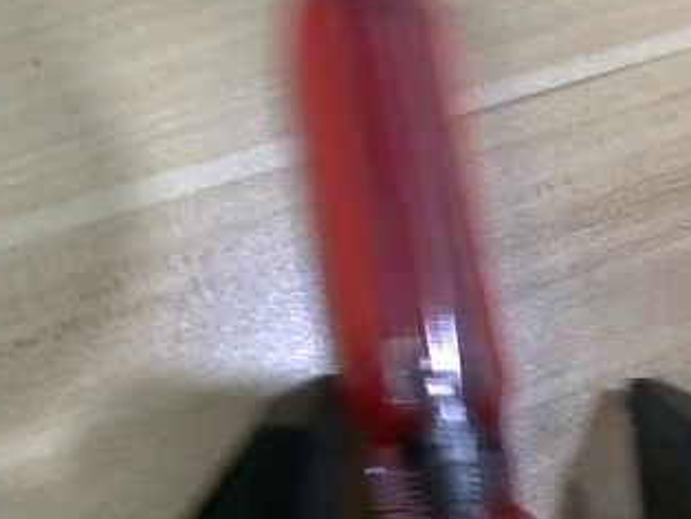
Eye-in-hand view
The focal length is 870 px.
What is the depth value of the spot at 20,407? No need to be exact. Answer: Roughly 12 centimeters
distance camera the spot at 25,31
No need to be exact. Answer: Roughly 14 centimeters
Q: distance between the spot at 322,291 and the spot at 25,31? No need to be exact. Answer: Roughly 6 centimeters
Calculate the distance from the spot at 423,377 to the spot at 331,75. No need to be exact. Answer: Roughly 4 centimeters
